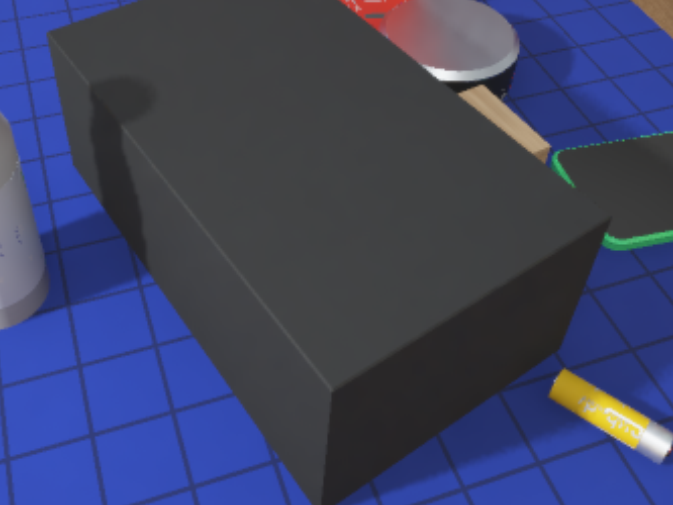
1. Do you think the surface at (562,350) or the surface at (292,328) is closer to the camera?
surface at (292,328)
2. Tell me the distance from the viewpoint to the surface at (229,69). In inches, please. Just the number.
15.6
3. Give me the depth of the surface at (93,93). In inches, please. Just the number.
15.1
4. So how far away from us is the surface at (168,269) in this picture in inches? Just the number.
15.8
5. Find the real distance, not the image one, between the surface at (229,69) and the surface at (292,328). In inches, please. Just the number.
5.6
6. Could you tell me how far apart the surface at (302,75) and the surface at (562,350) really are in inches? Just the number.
6.9
